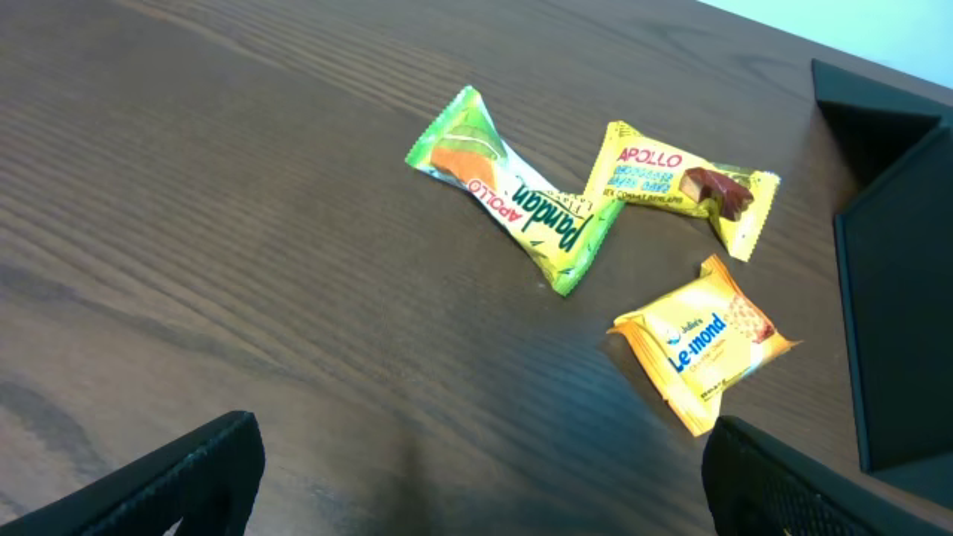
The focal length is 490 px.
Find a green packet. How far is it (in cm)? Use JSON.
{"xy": [557, 222], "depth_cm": 24.0}
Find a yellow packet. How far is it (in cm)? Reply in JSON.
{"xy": [703, 337], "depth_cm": 21.9}
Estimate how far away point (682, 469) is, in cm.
20.8
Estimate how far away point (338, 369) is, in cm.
20.9
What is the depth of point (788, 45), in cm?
48.2
